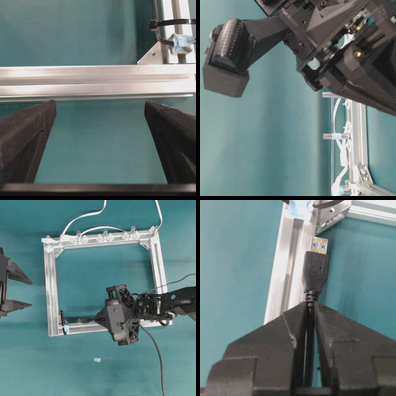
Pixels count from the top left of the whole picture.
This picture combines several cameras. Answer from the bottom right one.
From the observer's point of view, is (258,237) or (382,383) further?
(258,237)

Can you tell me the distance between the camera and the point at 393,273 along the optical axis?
0.245m

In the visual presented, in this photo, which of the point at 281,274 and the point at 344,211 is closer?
the point at 281,274

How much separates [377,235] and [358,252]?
2.8cm

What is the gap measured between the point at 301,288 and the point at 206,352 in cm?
9.0

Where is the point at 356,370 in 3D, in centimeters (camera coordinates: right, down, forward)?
(1.5, 1.9, 7.0)

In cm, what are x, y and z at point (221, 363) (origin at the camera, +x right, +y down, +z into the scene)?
(-2.1, 1.8, 7.2)

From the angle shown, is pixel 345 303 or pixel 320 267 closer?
pixel 320 267

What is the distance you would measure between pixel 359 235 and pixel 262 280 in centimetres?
10.2

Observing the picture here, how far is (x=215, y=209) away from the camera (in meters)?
0.246

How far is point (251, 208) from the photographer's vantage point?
0.819ft

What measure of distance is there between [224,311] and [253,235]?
0.242ft

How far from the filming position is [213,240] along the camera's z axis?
9.33 inches

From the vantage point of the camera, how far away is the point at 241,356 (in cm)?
7.4

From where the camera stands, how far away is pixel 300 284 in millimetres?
210

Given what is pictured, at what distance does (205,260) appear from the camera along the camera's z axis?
231 mm

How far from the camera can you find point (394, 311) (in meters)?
0.234
